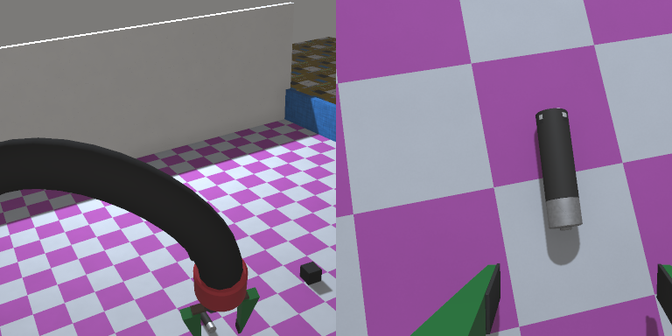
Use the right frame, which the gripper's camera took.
<question>Which vertical way does the arm shift, in its camera's picture, to aim straight at the battery?
A) up
B) down</question>
<answer>A)</answer>
<question>teleop check: sideways distance from claw to the battery (cm)?</question>
<answer>Left: 0.8 centimeters</answer>
<question>Measured only along the gripper's pointing direction, how far away from the fingertips is the battery?
A) 1.4 centimeters
B) 2.5 centimeters</question>
<answer>A)</answer>
